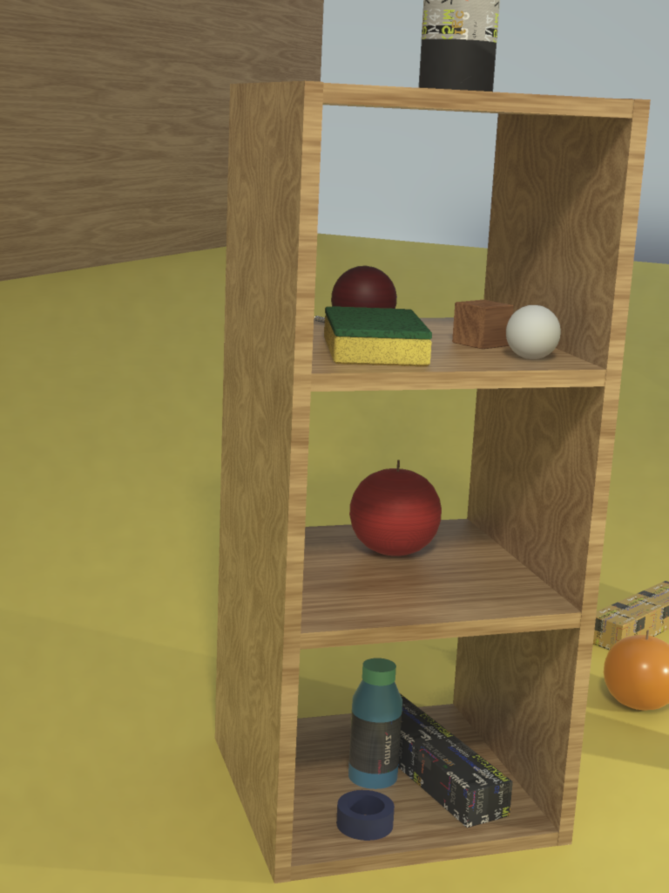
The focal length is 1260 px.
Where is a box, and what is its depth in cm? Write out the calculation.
Location: (451, 770)
Edge pixels: (401, 735), (505, 816)
Apparent span = √((505 - 401)² + (816 - 735)²) = 132 px
Physical span ≈ 12.2 cm
Depth = focal length · physical span / apparent span = 1260 · 12.2 / 132 = 116.5 cm
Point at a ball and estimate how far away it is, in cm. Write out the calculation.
Location: (364, 289)
Edge pixels: (334, 285), (395, 287)
Apparent span = √((395 - 334)² + (287 - 285)²) = 61 px
Physical span ≈ 5.2 cm
Depth = focal length · physical span / apparent span = 1260 · 5.2 / 61 = 107.4 cm
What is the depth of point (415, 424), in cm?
253.5
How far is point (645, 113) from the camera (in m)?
0.93
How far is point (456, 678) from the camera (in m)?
1.29
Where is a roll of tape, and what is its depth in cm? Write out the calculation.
Location: (365, 814)
Edge pixels: (337, 813), (393, 816)
Apparent span = √((393 - 337)² + (816 - 813)²) = 56 px
Physical span ≈ 4.7 cm
Depth = focal length · physical span / apparent span = 1260 · 4.7 / 56 = 105.8 cm
